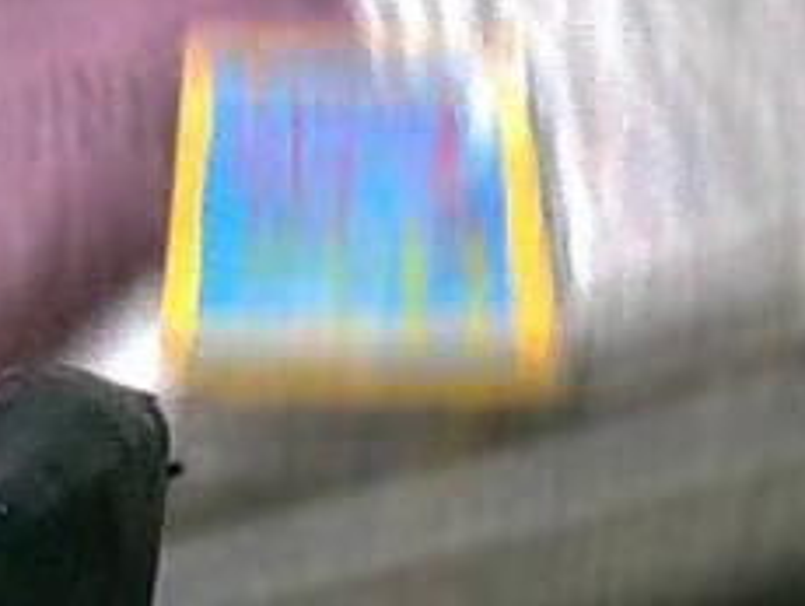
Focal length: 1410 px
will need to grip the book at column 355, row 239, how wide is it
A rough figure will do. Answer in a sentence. It's about 160 millimeters across.
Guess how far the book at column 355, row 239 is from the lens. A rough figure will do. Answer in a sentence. It's roughly 601 millimeters from the lens.
